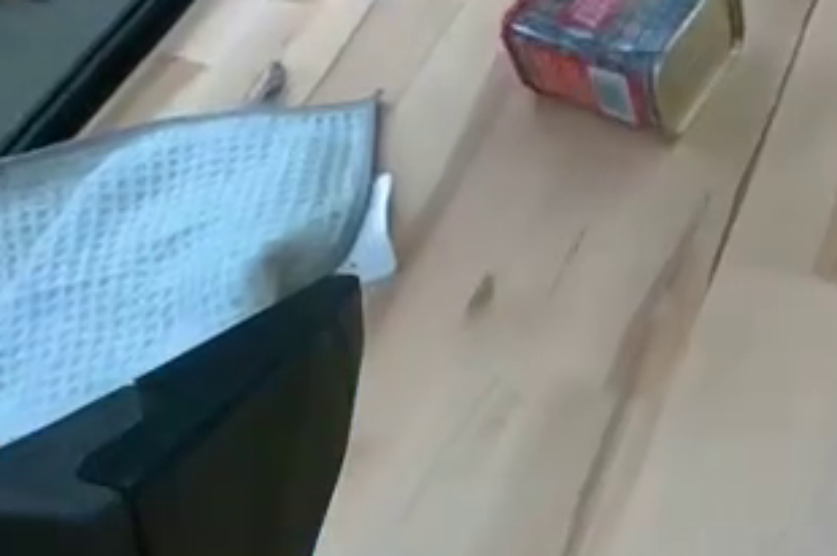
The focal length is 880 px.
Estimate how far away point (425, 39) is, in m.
0.46
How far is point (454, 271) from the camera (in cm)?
36.0
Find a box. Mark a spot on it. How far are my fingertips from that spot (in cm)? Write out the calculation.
Where the fingertips would meet: at (621, 310), depth ≈ 11.0 cm
Box: at (625, 36), depth ≈ 35.2 cm
Ahead = object depth - fingertip depth = 35.2 - 11.0 = 24.2 cm
Right of the fingertips ≈ 2.4 cm
Down from the fingertips ≈ -6.8 cm
Total distance = sqrt(ahead^2 + right^2 + down^2) = sqrt(24.2^2 + 2.4^2 + (-6.8)^2) = 25.3 cm
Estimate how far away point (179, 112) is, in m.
0.47
